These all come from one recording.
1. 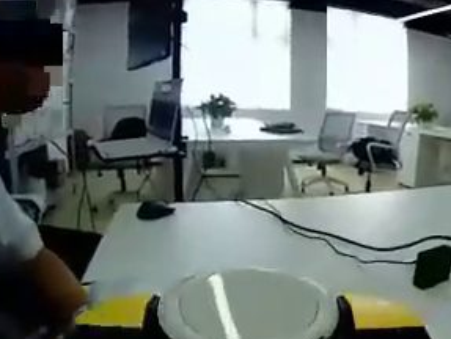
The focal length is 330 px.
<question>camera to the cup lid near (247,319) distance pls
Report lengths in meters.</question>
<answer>around 0.09 m</answer>
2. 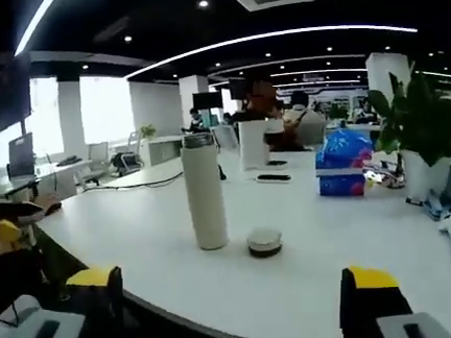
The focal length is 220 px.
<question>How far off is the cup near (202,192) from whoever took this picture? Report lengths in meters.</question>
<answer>around 0.38 m</answer>
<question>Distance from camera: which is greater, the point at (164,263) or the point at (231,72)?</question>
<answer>the point at (231,72)</answer>
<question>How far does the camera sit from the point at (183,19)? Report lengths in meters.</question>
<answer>around 3.32 m</answer>
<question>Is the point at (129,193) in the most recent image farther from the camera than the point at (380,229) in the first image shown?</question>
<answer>yes</answer>
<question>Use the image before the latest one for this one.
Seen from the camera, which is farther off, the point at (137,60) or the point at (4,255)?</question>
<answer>the point at (137,60)</answer>
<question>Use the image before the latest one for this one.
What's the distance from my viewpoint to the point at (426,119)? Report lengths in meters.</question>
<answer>around 3.87 m</answer>
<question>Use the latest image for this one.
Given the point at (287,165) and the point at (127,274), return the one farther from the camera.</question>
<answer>the point at (287,165)</answer>
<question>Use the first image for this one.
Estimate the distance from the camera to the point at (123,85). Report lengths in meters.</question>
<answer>around 4.48 m</answer>
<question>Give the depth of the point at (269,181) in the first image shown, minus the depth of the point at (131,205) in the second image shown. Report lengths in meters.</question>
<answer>2.48 m</answer>
